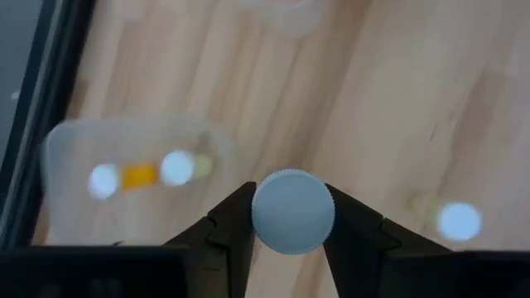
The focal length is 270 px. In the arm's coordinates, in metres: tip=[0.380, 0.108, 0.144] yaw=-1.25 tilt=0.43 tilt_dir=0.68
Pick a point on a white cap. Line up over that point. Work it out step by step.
White cap: at (293, 210)
Where the gripper would land: (291, 198)
Offset right in the picture ≈ 0.003 m
Offset up in the picture ≈ -0.001 m
Picture right, in the arm's axes = (cos(yaw), sin(yaw)) = (cos(-1.25), sin(-1.25)) = (0.315, -0.949)
Picture up, in the arm's axes = (-sin(yaw), cos(yaw)) = (0.949, 0.315)
Move = offset right · picture right + offset up · picture up = 0.003 · (0.315, -0.949) + (-0.001) · (0.949, 0.315) = (0.000, -0.003) m
Goal = tip + move = (0.380, 0.108) + (0.000, -0.003) = (0.380, 0.105) m
Length of the move = √(0.000² + (-0.003)²) = 0.003 m
Lined up before the move (within 0.02 m)? 0.003 < 0.02, so yes
